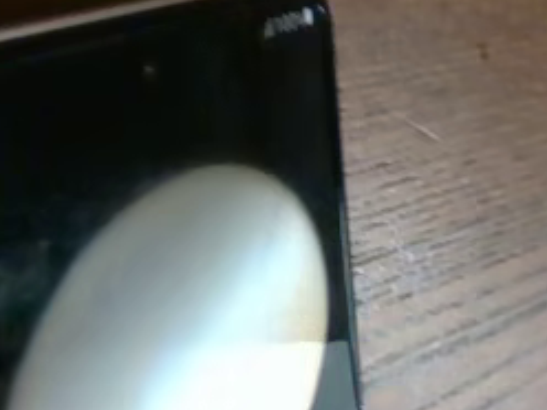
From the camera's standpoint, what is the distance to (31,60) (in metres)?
0.07

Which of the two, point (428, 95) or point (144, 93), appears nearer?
point (144, 93)

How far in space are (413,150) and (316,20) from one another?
44 millimetres

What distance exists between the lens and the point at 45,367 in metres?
0.08

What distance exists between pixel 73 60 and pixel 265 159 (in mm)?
27

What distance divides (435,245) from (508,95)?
3.4 centimetres

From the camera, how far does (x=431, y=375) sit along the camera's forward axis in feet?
0.50

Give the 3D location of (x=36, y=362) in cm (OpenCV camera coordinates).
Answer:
(-2.4, 1.6, 8.1)

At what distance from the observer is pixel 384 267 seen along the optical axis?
13.6 cm

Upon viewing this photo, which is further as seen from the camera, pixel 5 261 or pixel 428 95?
pixel 428 95

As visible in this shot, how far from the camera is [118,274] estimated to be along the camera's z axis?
0.08 m

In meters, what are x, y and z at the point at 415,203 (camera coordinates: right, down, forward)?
(0.027, 0.000, 0.135)

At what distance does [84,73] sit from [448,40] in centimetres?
7.4

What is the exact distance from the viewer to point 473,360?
157 millimetres

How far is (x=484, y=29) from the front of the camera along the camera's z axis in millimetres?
132

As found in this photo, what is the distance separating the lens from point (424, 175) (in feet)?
0.44

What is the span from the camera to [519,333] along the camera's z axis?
163mm

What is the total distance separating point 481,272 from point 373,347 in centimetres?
3.0

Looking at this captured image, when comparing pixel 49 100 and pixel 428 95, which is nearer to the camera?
pixel 49 100

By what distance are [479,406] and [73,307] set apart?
0.11 metres

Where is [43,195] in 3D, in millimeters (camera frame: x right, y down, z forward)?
(-22, -1, 77)
